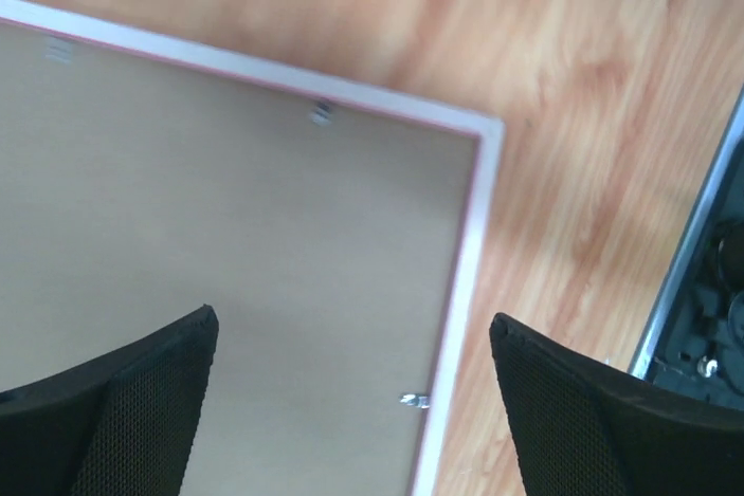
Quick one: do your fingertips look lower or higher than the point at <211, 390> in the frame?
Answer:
The fingertips are higher in the frame.
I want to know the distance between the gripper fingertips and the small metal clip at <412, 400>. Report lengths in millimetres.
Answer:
Around 202 mm to the small metal clip at <412, 400>.
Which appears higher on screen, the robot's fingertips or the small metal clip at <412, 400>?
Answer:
The robot's fingertips are higher in the picture.
